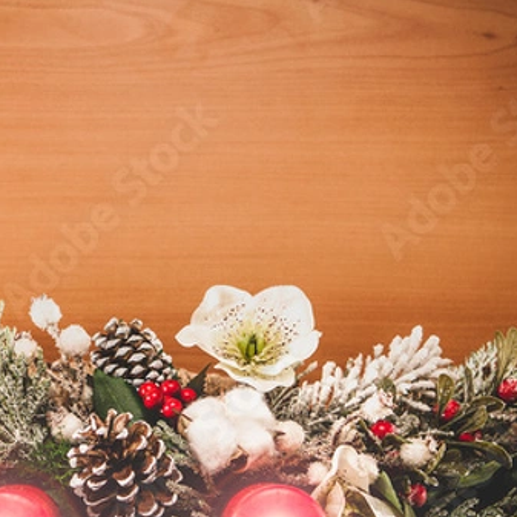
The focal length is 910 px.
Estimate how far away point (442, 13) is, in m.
0.560
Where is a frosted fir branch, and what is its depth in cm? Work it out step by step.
Position in the image: (372, 378)
Endpoints: (276, 413), (442, 356)
Size in pixels = sqrt((442 - 276)^2 + (413 - 356)^2) = 176 px
Physical size: about 8.2 cm
Distance = focal length * physical size / size in pixels = 910 * 8.2 / 176 = 42.4 cm
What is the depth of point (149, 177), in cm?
55.9
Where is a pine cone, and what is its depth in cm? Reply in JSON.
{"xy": [123, 471], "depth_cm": 37.2}
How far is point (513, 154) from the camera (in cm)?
55.8
